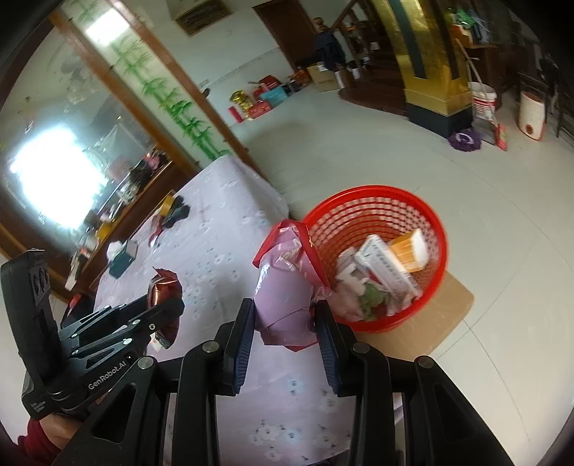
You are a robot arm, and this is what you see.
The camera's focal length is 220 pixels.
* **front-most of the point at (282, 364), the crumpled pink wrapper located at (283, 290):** the crumpled pink wrapper located at (283, 290)
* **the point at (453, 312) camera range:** 29.0 cm
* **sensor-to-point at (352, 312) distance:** 29.5 cm
